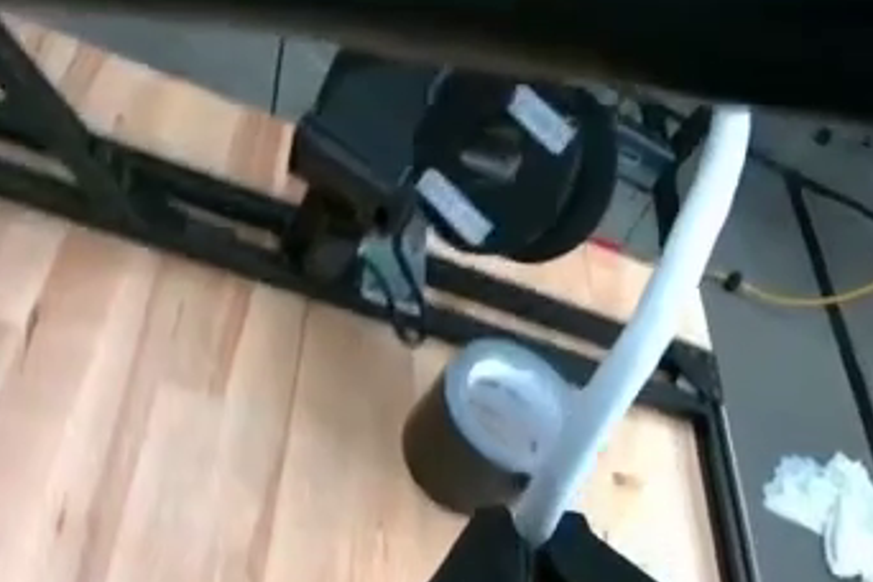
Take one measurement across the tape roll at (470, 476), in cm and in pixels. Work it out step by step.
Actual span ≈ 12.5 cm
Edges: (434, 498), (532, 352)
Span in the image = √((532 - 434)² + (498 - 352)²) = 176 px
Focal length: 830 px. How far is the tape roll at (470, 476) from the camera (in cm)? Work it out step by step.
Depth = focal length × actual span / span in the image = 830 × 12.5 / 176 = 58.9 cm
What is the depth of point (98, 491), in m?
0.48
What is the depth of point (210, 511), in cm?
50.1
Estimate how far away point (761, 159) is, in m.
2.99
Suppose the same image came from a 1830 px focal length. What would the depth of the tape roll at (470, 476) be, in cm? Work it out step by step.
Depth = focal length × actual span / span in the image = 1830 × 12.5 / 176 = 130.0 cm
